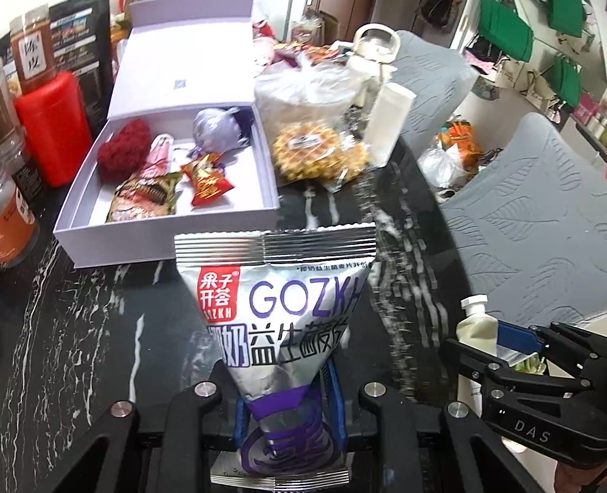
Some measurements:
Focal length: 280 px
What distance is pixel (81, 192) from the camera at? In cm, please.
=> 23.7 cm.
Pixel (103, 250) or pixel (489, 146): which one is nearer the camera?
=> Pixel (103, 250).
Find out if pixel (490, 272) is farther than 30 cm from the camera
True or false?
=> True.
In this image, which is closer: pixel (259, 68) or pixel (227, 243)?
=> Pixel (227, 243).
